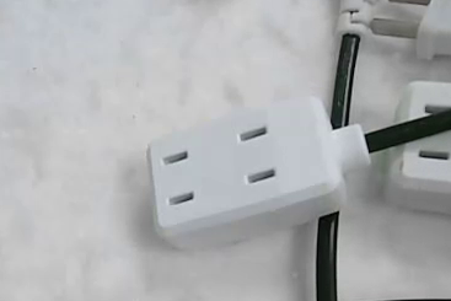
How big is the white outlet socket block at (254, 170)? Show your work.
Real size ≈ 5.2 cm
Endpoints: (154, 196), (366, 142)
Size in the image = √((366 - 154)² + (196 - 142)²) = 219 px
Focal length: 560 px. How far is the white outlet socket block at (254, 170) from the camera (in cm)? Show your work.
Depth = focal length · real size / size in the image = 560 · 5.2 / 219 = 13.3 cm
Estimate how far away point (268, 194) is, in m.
0.133
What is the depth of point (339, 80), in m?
0.146
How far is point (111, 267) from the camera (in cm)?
14.8
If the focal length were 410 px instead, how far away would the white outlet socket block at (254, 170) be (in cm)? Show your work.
Depth = focal length · real size / size in the image = 410 · 5.2 / 219 = 9.7 cm
